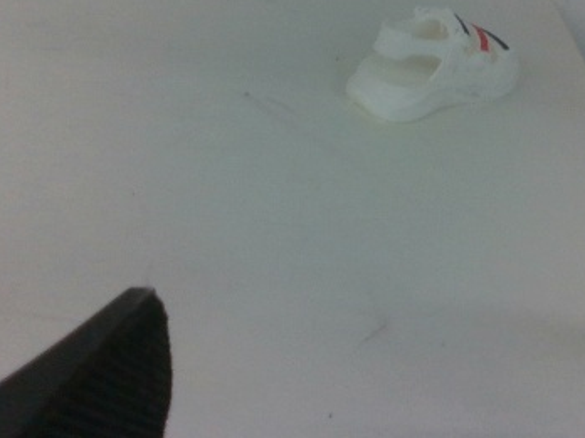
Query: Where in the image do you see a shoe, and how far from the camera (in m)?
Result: column 432, row 67, 0.48 m
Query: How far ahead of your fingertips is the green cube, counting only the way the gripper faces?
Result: not visible
